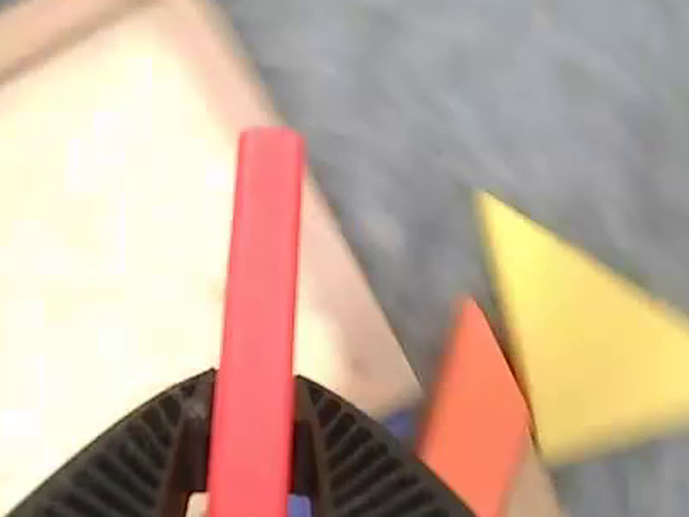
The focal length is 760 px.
[request] The spot at (x=149, y=374) is how far from the camera? Use cm.
[reply] Close to 19.1 centimeters.
[request] hey which is further back, the spot at (x=144, y=76) or the spot at (x=164, y=446)
[reply] The spot at (x=144, y=76) is the farther one.
[request] Find the depth of the spot at (x=103, y=157). Use cm.
[reply] Close to 18.4 centimeters.
[request] Please report the distance between the lens and the spot at (x=281, y=7). Use cm.
[reply] Around 19.3 centimeters.
[request] What's the depth of the spot at (x=51, y=272) in this frame? Use cm.
[reply] Depth: 18.4 centimeters.
[request] What's the z-distance of the spot at (x=233, y=4) from the camera? Use cm.
[reply] About 19.0 centimeters.
